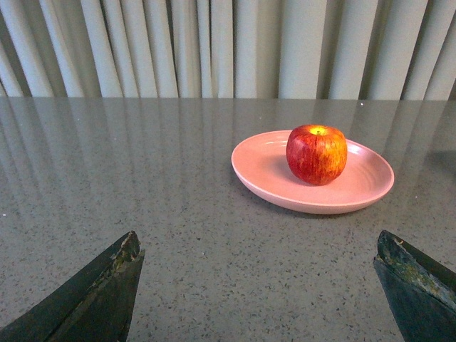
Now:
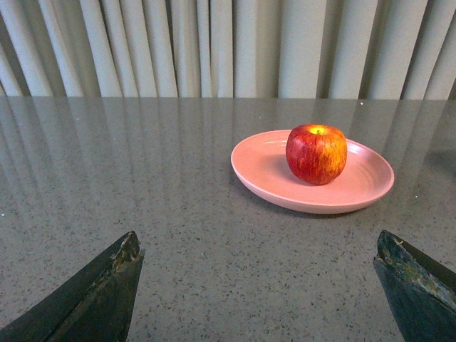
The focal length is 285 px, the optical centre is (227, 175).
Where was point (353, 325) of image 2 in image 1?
[353, 325]
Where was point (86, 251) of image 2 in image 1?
[87, 251]
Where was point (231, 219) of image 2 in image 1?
[232, 219]
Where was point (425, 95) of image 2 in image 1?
[425, 96]
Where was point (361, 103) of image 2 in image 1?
[361, 104]
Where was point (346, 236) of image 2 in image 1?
[346, 236]
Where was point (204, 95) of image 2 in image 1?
[204, 96]
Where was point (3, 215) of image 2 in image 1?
[4, 215]
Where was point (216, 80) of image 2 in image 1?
[216, 81]
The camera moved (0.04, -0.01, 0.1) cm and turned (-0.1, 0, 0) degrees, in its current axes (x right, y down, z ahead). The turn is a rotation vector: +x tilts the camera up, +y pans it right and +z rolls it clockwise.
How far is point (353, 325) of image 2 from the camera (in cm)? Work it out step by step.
Same point in image 1: (353, 325)
Lens distortion: small
Corrected for the turn = (353, 325) rotated by (0.1, 0, 0) degrees = (353, 324)
Shift in y = 324 − 325 = -1 px, too small to triangulate
Depth by eye ≈ 19.4 cm
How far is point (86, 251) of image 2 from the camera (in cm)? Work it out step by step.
Same point in image 1: (87, 251)
Lens distortion: small
Corrected for the turn = (87, 251) rotated by (0.1, 0, 0) degrees = (87, 250)
Shift in x = 87 − 86 = 1 px, too small to triangulate
Depth by eye ≈ 25.4 cm
